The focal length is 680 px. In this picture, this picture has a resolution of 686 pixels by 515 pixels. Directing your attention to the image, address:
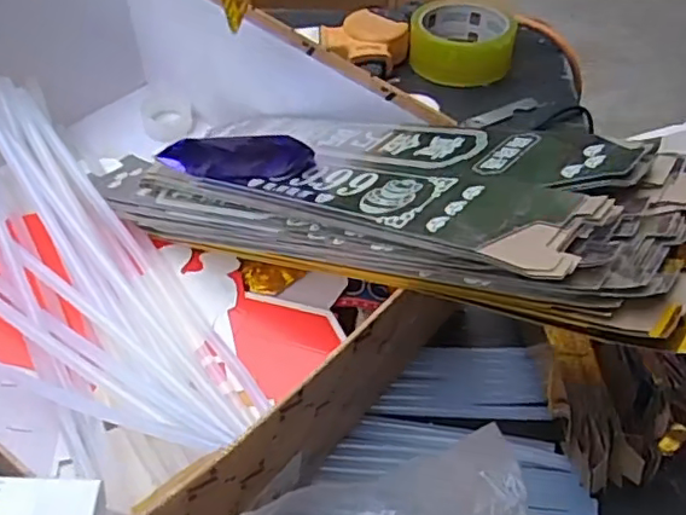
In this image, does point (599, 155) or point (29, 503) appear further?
point (599, 155)

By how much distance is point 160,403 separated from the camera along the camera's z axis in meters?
0.322

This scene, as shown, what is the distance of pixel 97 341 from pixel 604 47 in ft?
5.325

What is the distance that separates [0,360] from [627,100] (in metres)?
1.399

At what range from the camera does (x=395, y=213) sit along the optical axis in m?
0.270

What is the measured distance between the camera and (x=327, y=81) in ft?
1.260

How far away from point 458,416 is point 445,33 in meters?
0.413

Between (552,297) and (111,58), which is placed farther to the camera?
(111,58)

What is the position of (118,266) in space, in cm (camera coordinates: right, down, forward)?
(-12.3, 0.5, 38.0)

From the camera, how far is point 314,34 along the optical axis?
61.9 cm

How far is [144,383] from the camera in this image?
329 mm

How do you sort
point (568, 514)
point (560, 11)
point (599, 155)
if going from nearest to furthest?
point (599, 155)
point (568, 514)
point (560, 11)

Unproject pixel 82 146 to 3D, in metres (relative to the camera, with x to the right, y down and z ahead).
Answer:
(-0.180, -0.076, 0.478)

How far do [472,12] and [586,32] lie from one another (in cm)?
124.4

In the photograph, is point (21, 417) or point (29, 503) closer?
point (29, 503)

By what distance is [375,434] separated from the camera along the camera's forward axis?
1.182 ft

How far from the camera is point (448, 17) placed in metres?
0.634

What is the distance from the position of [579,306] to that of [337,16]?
527 mm

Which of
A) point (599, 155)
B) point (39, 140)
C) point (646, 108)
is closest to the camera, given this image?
point (599, 155)

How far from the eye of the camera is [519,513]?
167mm

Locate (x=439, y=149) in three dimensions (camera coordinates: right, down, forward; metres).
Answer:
(0.044, -0.049, 0.309)

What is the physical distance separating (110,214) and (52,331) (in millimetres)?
79

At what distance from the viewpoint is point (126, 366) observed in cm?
33.7
